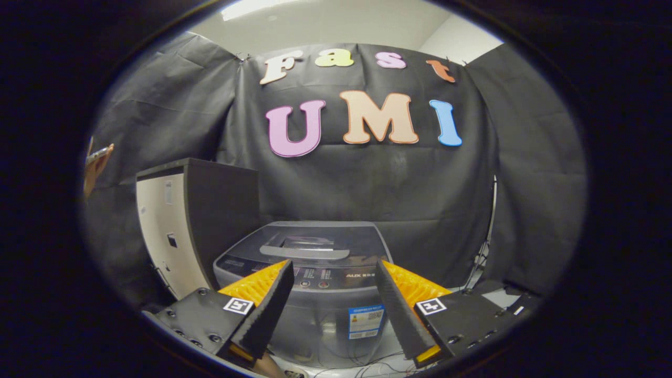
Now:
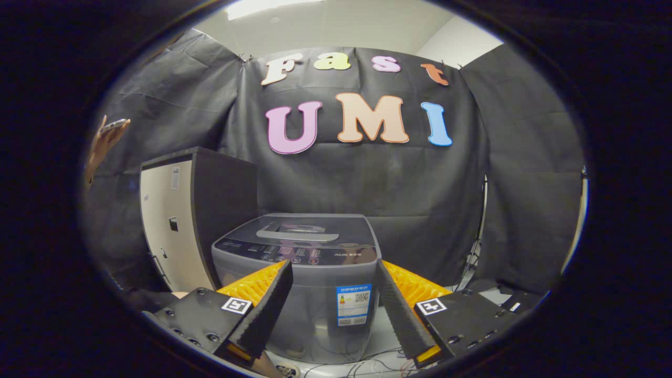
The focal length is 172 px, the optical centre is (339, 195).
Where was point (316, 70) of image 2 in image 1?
[317, 67]
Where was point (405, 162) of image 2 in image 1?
[414, 164]
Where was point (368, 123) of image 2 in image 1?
[376, 123]
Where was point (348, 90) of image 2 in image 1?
[352, 88]
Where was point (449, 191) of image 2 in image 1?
[460, 193]
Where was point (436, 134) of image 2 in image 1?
[445, 134]
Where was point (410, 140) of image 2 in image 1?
[420, 141]
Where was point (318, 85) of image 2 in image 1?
[321, 83]
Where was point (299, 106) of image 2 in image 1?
[301, 105]
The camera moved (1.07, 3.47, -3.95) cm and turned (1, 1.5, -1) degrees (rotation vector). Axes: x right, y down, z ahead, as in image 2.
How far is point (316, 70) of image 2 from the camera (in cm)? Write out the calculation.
Match in image 1: (317, 67)
Lens distortion: too large to triangulate
Depth by eye ≈ 71.3 cm
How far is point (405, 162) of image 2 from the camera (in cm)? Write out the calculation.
Match in image 1: (414, 164)
Lens distortion: too large to triangulate
Depth by eye ≈ 72.7 cm
